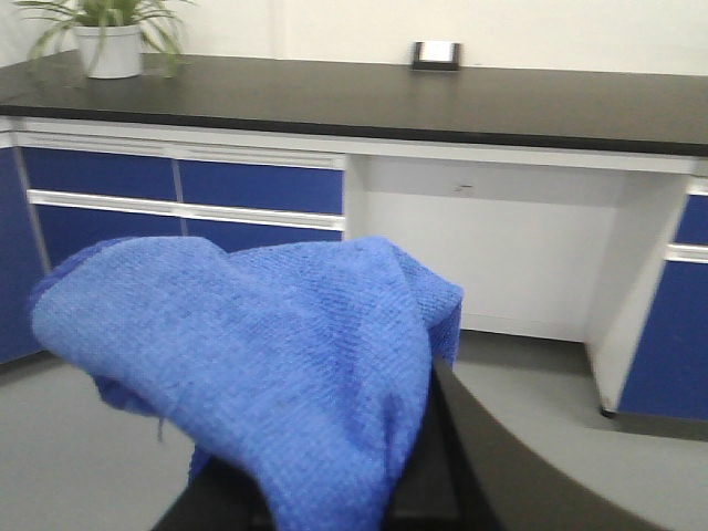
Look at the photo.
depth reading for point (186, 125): 118.9 centimetres
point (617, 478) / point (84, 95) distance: 154.5 centimetres
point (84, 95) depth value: 131.6 centimetres
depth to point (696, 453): 135.6 centimetres
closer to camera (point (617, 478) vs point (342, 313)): Point (342, 313)
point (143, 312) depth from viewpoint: 10.1 centimetres
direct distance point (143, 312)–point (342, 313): 3.7 centimetres
